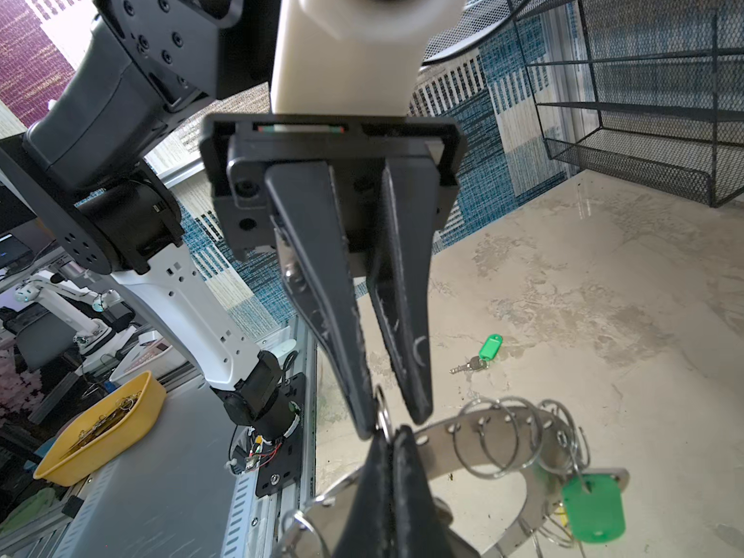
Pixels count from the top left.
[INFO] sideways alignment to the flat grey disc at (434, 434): right: 1.5 centimetres
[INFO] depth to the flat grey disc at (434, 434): 10.3 centimetres
